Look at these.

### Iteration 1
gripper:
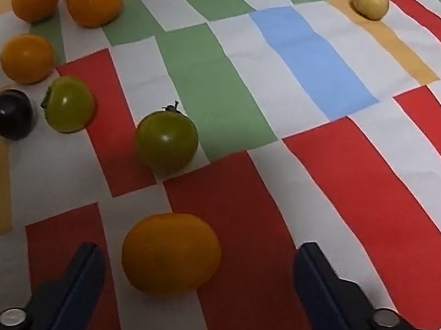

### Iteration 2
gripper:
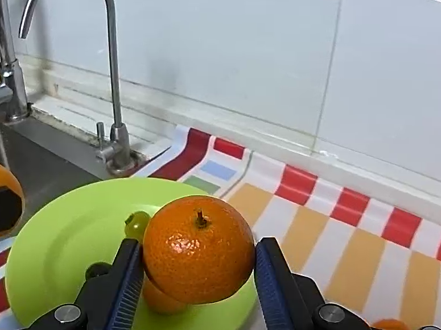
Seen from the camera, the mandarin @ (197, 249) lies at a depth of 108mm.
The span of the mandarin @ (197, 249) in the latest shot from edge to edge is 38mm.
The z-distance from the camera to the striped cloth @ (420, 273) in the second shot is 288mm.
